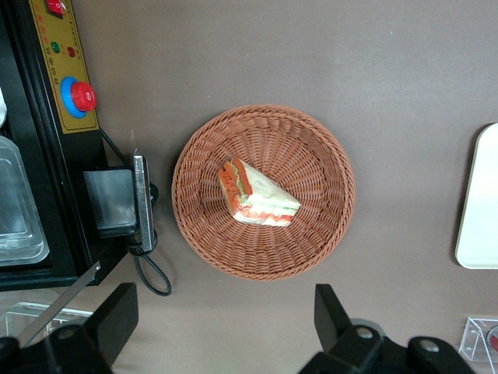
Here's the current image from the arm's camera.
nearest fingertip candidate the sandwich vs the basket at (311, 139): the sandwich
